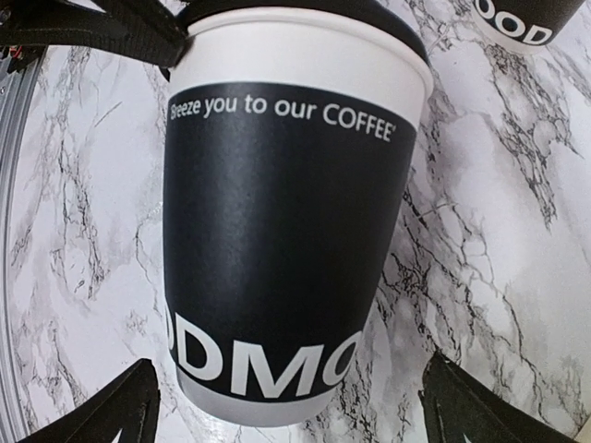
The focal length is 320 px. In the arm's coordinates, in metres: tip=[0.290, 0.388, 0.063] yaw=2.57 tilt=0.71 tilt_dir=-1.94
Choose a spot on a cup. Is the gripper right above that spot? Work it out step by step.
Cup: at (296, 103)
Spot straight below the gripper: (291, 380)
Gap right in the image: about 0.010 m
Gap up in the image: about 0.066 m
Image right, in the arm's axes = (cos(yaw), sin(yaw)) = (cos(2.57), sin(2.57)) = (-0.841, 0.541)
Image up, in the arm's axes = (-sin(yaw), cos(yaw)) = (-0.541, -0.841)
Move = gap right * image right + gap up * image up = 0.010 * (-0.841, 0.541) + 0.066 * (-0.541, -0.841) = (-0.044, -0.050) m
New position = tip + move = (0.290, 0.388) + (-0.044, -0.050) = (0.246, 0.338) m
Distance to move = sqrt((-0.044)^2 + (-0.050)^2) = 0.067 m
Lined up (within 0.02 m)? 0.067 >= 0.02, so no
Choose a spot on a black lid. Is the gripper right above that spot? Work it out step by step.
Black lid: at (394, 25)
Spot straight below the gripper: (291, 380)
Gap right in the image: about 0.035 m
Gap up in the image: about 0.087 m
Image right, in the arm's axes = (cos(yaw), sin(yaw)) = (cos(2.57), sin(2.57)) = (-0.841, 0.541)
Image up, in the arm's axes = (-sin(yaw), cos(yaw)) = (-0.541, -0.841)
Move = gap right * image right + gap up * image up = 0.035 * (-0.841, 0.541) + 0.087 * (-0.541, -0.841) = (-0.077, -0.054) m
New position = tip + move = (0.290, 0.388) + (-0.077, -0.054) = (0.213, 0.334) m
Distance to move = sqrt((-0.077)^2 + (-0.054)^2) = 0.094 m
Lined up (within 0.02 m)? 0.094 >= 0.02, so no
